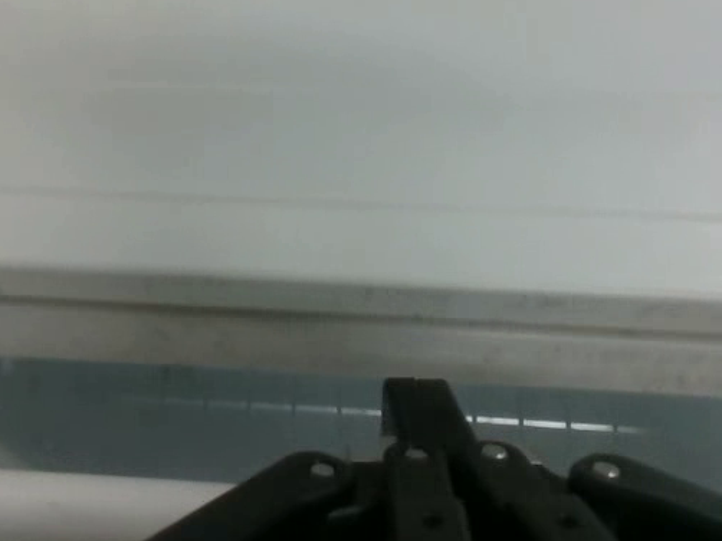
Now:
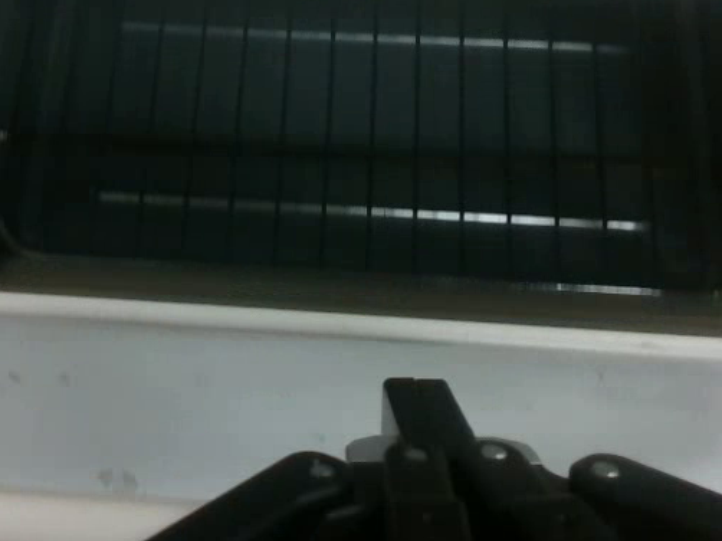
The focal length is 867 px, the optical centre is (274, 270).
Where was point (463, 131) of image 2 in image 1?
hidden
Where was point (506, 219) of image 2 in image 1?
[520, 421]
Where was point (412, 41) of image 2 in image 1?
hidden
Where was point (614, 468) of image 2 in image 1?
on the gripper
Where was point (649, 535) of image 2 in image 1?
on the gripper
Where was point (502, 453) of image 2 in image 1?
on the gripper
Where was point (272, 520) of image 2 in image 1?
on the gripper
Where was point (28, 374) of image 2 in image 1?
out of view
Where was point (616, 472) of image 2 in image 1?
on the gripper
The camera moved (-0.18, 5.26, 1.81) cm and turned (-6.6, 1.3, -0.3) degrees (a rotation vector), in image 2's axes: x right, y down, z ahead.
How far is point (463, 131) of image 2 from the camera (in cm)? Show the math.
Same point in image 1: hidden, so can't triangulate
Estimated depth ~ 46.9 cm
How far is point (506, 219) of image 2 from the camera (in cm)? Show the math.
Same point in image 1: (520, 421)
Lens distortion: small
Without the rotation = (520, 421) rotated by (6.6, -1.3, 0.3) degrees = (495, 320)
Shift in y = 320 - 219 = 101 px
Pixels from centre = 320 - 270 = 50 px
Depth = (focal length * move down - pixels from centre * move ahead) / shift = (867 * 5.26 - 50 * 1.81) / 101 = (4560.42 - 90.5) / 101 = 4469.92 / 101 = 44.3 cm
